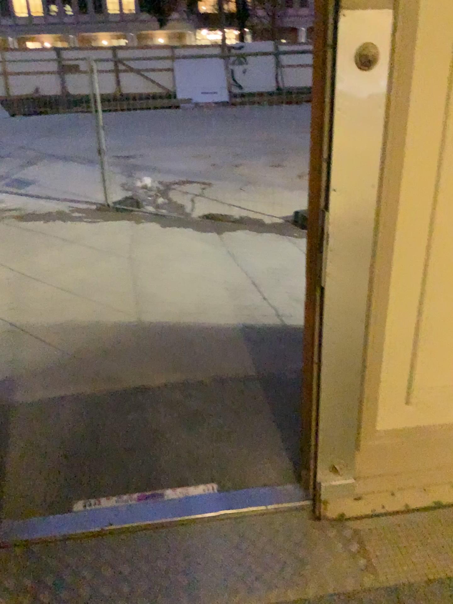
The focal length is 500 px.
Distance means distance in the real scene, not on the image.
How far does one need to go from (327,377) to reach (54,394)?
61.8 inches

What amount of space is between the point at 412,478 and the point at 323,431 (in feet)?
1.39

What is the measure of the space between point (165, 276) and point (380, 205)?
3002 millimetres

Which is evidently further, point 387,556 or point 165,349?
point 165,349

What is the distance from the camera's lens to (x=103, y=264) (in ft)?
15.2

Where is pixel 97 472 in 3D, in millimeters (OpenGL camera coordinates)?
(-516, -708, -2006)

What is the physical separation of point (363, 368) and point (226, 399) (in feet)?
3.31

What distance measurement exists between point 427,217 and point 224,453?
125 centimetres

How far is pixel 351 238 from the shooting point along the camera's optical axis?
140cm

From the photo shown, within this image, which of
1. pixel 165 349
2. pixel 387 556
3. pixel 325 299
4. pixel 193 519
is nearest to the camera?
pixel 325 299

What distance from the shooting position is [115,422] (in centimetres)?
231

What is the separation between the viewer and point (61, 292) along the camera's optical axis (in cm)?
402

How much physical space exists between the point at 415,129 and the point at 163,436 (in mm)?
1586

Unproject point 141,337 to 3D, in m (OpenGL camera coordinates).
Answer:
(-0.53, -0.26, -3.14)

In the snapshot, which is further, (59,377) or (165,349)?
(165,349)

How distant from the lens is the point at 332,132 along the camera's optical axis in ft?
4.18

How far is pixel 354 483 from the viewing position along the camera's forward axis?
69.8 inches

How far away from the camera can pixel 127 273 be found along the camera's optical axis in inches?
171

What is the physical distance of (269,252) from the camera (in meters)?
4.64

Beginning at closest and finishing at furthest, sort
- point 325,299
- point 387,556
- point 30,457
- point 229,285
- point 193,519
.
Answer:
1. point 325,299
2. point 387,556
3. point 193,519
4. point 30,457
5. point 229,285

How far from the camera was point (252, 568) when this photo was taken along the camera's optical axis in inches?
64.4

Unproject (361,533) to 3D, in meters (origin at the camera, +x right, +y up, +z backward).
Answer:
(0.47, -0.83, -1.75)

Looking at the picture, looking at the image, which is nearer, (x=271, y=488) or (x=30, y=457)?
(x=271, y=488)
